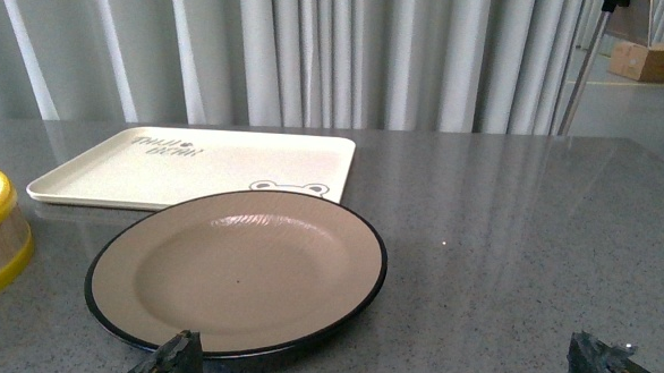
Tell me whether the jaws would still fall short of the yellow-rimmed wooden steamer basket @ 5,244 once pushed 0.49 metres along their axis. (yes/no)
No.
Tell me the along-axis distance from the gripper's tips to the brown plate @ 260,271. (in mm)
244 millimetres.
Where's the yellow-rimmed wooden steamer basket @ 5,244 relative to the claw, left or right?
Left.
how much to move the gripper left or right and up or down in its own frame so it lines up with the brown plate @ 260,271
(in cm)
Left 7.6 centimetres, then down 14.3 centimetres.
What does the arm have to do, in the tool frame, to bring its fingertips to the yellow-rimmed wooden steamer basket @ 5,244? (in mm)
Left 296 millimetres, then down 123 millimetres, then forward 255 millimetres.
